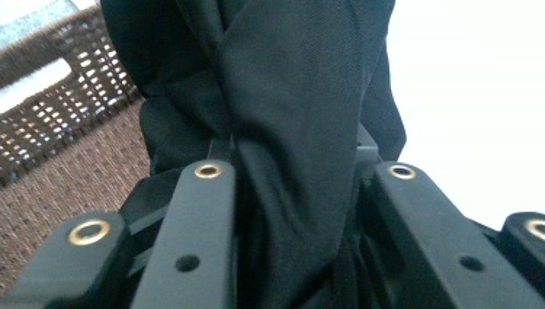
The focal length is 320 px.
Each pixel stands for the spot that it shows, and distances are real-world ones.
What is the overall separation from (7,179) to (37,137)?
0.164ft

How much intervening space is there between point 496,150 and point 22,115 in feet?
1.644

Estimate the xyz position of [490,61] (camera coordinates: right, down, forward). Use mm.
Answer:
(302, -129, 438)

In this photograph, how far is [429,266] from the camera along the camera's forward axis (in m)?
0.054

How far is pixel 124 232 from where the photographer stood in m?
0.062

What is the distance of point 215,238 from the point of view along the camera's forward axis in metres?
0.059

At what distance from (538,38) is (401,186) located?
1.836 feet

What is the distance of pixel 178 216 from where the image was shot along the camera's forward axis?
2.51 inches

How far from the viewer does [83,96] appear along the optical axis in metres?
0.315

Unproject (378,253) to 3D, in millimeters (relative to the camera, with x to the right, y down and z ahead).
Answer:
(26, 24, 78)

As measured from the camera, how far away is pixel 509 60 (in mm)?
443

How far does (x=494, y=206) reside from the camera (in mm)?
340

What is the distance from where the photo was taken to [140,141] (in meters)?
0.337

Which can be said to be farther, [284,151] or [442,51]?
[442,51]

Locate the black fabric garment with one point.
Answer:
(287, 90)

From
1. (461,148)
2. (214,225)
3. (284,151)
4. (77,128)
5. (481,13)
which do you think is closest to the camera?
(214,225)

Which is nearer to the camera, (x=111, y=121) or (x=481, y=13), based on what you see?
(x=111, y=121)

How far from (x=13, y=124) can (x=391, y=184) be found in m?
0.337
